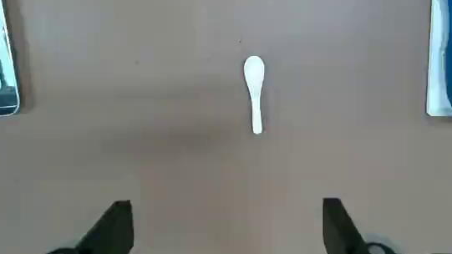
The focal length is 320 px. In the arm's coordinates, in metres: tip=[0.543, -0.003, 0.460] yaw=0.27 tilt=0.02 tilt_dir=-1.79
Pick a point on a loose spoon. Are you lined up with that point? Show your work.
Loose spoon: at (255, 93)
Spot straight below the gripper: (247, 84)
Gap right in the image ≈ 0.015 m
Gap up in the image ≈ -0.017 m
Image right, in the arm's axes = (cos(yaw), sin(yaw)) = (cos(0.27), sin(0.27)) = (0.964, 0.267)
Image up, in the arm's axes = (-sin(yaw), cos(yaw)) = (-0.267, 0.964)
Move = gap right · image right + gap up · image up = 0.015 · (0.964, 0.267) + (-0.017) · (-0.267, 0.964) = (0.019, -0.012) m
Goal = tip + move = (0.543, -0.003) + (0.019, -0.012) = (0.562, -0.015) m
Distance to move = √(0.019² + (-0.012)²) = 0.022 m
Lined up (within 0.02 m)? 0.022 ≥ 0.02, so no
